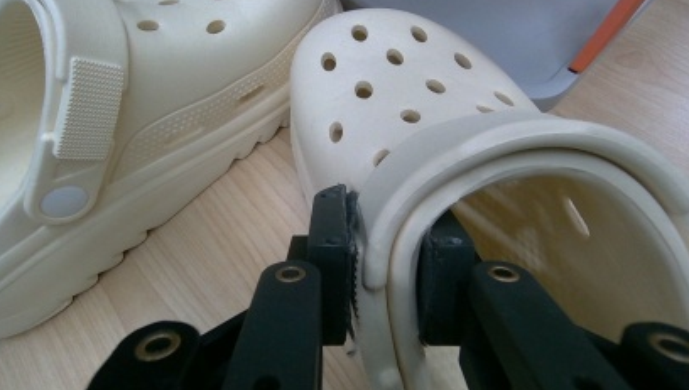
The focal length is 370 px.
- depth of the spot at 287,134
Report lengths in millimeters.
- 209 mm from the camera.
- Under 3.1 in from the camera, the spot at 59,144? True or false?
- false
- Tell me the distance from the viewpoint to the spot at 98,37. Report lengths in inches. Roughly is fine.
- Looks like 5 in.
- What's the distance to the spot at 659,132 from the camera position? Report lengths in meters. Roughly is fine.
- That's 0.18 m.
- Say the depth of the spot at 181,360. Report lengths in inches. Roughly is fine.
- About 2 in.
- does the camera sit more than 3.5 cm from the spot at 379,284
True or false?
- true
